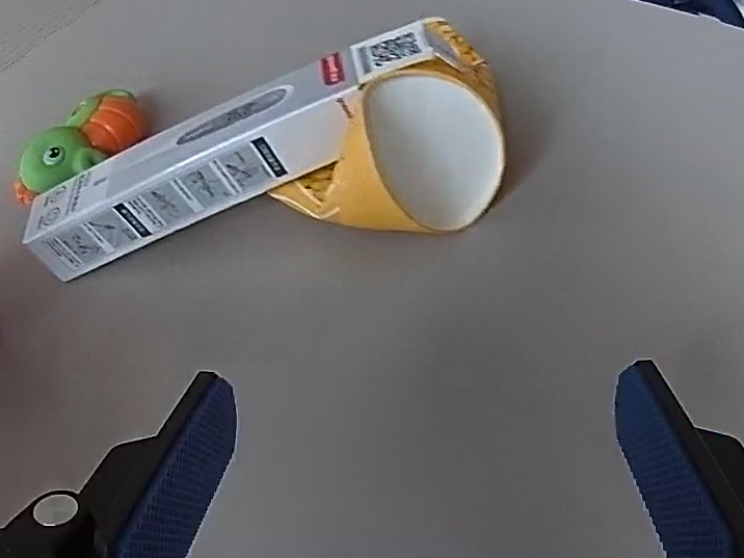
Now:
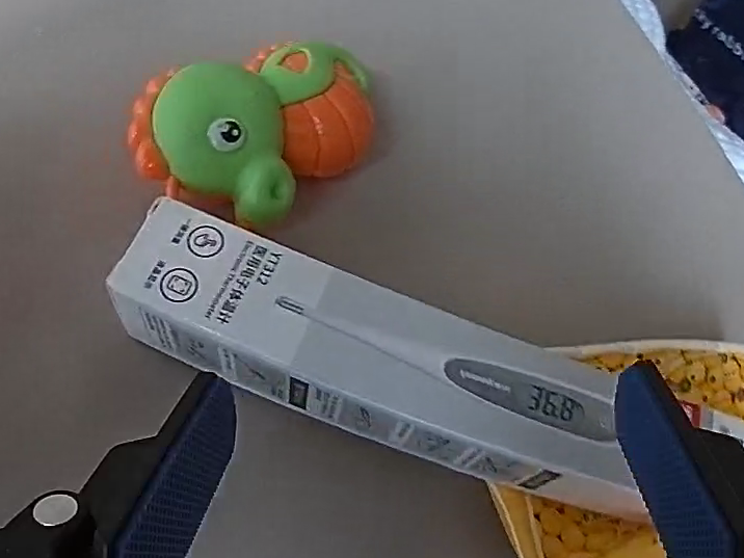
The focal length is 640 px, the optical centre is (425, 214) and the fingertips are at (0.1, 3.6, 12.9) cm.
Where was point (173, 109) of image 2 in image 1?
[25, 165]
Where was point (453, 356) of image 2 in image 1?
[180, 134]
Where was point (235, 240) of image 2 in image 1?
[70, 183]
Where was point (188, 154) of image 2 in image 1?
[38, 176]
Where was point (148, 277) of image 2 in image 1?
[38, 226]
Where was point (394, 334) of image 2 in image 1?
[150, 150]
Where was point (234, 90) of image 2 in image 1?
[50, 136]
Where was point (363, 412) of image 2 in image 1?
[158, 196]
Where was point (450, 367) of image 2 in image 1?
[179, 139]
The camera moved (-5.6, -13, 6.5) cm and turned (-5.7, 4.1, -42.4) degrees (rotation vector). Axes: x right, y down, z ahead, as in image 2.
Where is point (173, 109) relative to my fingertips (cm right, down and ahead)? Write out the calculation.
Match in image 1: (25, 165)
Lens distortion: too large to triangulate
Estimated depth ≈ 15.0 cm
Right of the camera ≈ -6.3 cm
Down from the camera ≈ -2.6 cm
From the fingertips = (right, down, depth) - fingertips = (-6.3, -2.6, 15.0) - (0.1, 3.6, 12.9) = (-6.4, -6.2, 2.1) cm
Between the fingers? no
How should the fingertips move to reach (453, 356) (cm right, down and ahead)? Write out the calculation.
Match in image 1: (180, 134)
Lens distortion: significant, but it mostly cancels in the depth
Without the rotation = (180, 134) rotated by (5.7, -4.1, 42.4) degrees = (271, -100)
Shift in y = -100 - 356 = -456 px
Pixels from centre = -100 - 214 = -314 px
Depth = (focal length * move down - pixels from centre * move ahead) / shift = (640 * (-13) - (-314) * 6.5) / (-456) = (-8320 - (-2041)) / (-456) = -6279 / (-456) = 13.8 cm
Right of the camera = (x - centre x) * depth / focal length = (453 - 425) * 13.8 / 640 = 0.6 cm
Down from the camera = (y - centre y) * depth / focal length = (356 - 214) * 13.8 / 640 = 3.1 cm
From the fingertips = (right, down, depth) - fingertips = (0.6, 3.1, 13.8) - (0.1, 3.6, 12.9) = (0.5, -0.5, 0.9) cm
Between the fingers? maybe
